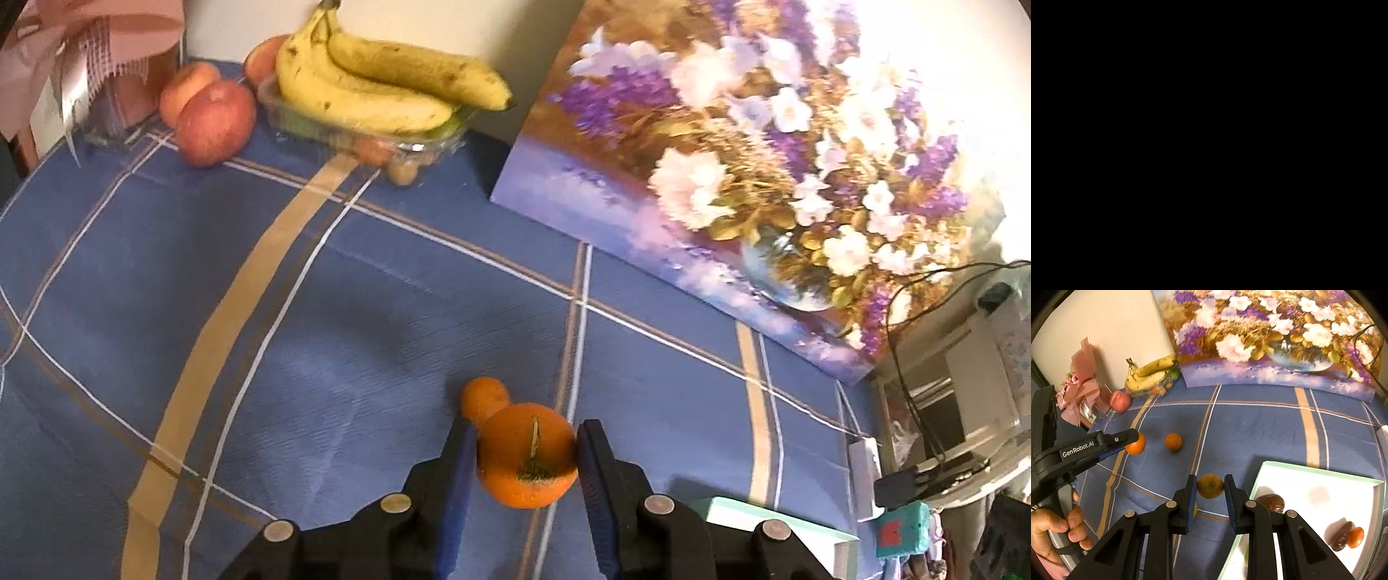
Which is nearer to us in this shot, the brownish-green fruit at (1210, 486) or the spot at pixel (1237, 363)? Reply in plain English.
The nearer one is the brownish-green fruit at (1210, 486).
Would you say the spot at pixel (1204, 430) sits under 50cm away from the camera? Return a boolean.
true
Who's closer to the camera, the spot at pixel (1301, 368) or the spot at pixel (1233, 555)? Reply in plain English.
It looks like the spot at pixel (1233, 555) is nearer.
Depth to the spot at pixel (1246, 537), please. Reply in plain English.
I'd estimate 16.1cm.
How do the spot at pixel (1164, 463) and the spot at pixel (1110, 415) compare, which is closer to the camera? Reply in plain English.
The spot at pixel (1164, 463) is in front.
